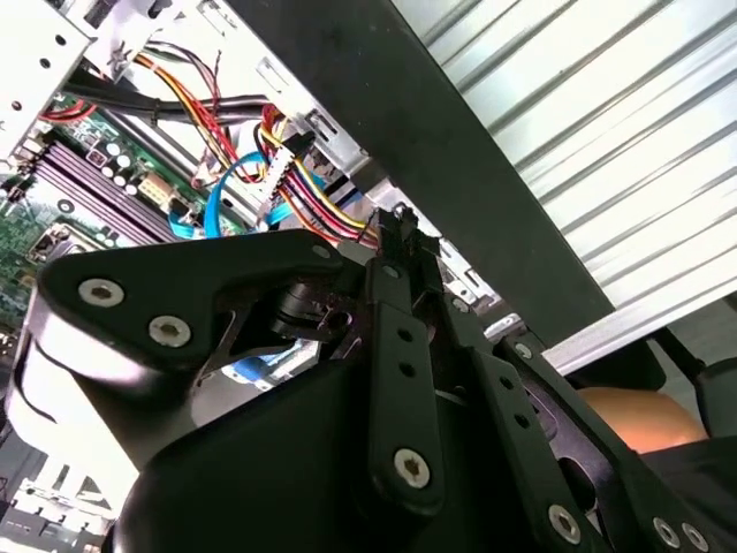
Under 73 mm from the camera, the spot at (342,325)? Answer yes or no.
no
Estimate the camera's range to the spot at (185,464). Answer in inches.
roughly 2.3 in
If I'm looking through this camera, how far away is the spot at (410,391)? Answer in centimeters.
roughly 7.9 cm
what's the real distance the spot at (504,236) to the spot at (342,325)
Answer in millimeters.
roughly 94 mm
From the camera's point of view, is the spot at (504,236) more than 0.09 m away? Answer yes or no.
yes
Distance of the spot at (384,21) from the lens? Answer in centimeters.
roughly 13.5 cm
